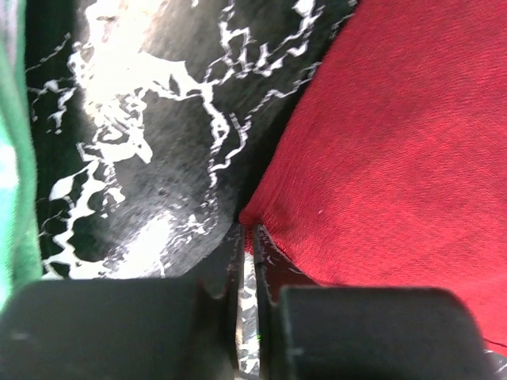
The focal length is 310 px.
(1) how far do the fingers have to go forward to get to the cloth at 381,191
Report lengths in cm.
Solution: About 1.1 centimetres
(2) What direction, left or right, puts the gripper in line with the cloth at 381,191?
Solution: Right
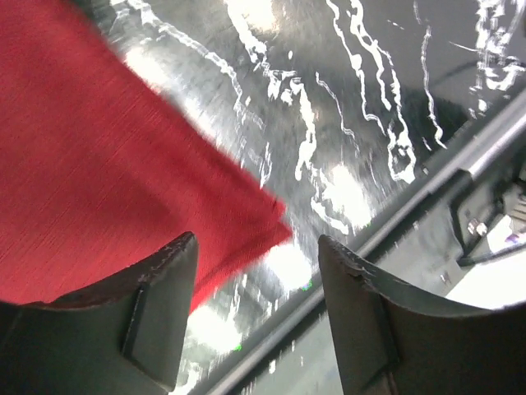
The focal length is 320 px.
(3) how far do the fingers have to go forward to get to the cloth at 108,174
Report lengths in cm.
Solution: About 1.5 centimetres
(4) What direction, left or right, puts the gripper in line with the cloth at 108,174?
Solution: Left
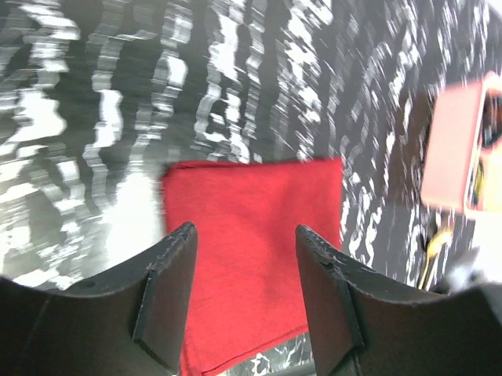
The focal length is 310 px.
(5) how far do the fingers have to go forward to get to the cloth at 246,209
Report lengths in cm.
Solution: About 13.5 centimetres
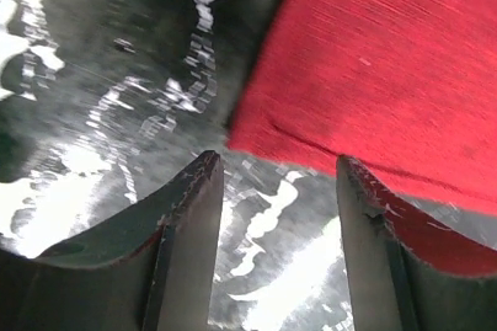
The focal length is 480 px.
(6) how far do the fingers have to go forward to get to the cloth at 474,38
Report lengths in cm.
Solution: About 3.9 centimetres
